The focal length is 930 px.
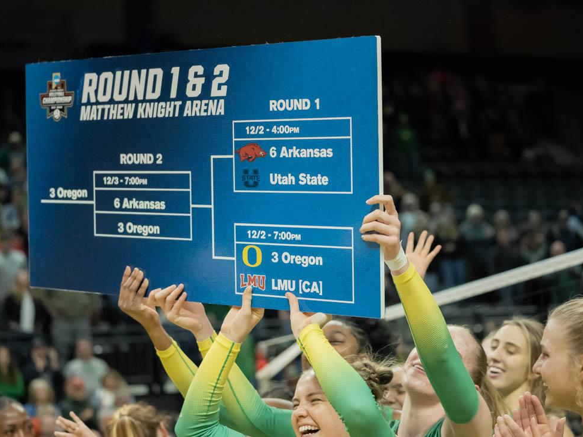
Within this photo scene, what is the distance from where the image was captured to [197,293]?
2805 mm

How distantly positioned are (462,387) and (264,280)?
2.07 ft

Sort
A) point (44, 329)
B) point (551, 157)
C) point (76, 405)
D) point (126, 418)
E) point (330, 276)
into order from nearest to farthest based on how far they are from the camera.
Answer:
point (330, 276), point (126, 418), point (76, 405), point (44, 329), point (551, 157)

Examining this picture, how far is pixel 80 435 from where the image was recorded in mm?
2753

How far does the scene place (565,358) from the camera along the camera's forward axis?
2.30 metres

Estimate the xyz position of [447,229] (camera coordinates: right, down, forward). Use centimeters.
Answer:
(188, 13, 1117)

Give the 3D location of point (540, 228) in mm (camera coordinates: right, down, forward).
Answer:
(3005, 115, 11217)

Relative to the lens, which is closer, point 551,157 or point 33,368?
point 33,368

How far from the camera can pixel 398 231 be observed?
232 cm

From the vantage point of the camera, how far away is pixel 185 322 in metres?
2.87

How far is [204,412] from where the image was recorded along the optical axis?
8.52 feet

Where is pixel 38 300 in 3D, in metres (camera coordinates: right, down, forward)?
(-2.39, 0.78, 8.72)

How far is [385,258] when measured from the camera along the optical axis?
2.36 metres

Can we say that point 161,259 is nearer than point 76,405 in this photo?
Yes

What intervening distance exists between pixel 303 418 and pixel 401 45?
43.2 ft

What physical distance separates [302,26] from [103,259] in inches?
421

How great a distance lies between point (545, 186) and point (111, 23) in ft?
23.1

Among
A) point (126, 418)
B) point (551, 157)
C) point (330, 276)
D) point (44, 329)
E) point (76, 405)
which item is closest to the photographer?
point (330, 276)

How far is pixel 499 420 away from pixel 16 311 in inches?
294

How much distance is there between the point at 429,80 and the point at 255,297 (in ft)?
43.2

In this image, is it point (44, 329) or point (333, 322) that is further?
point (44, 329)

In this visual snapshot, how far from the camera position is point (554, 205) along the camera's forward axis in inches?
538

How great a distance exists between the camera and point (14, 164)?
1135 cm
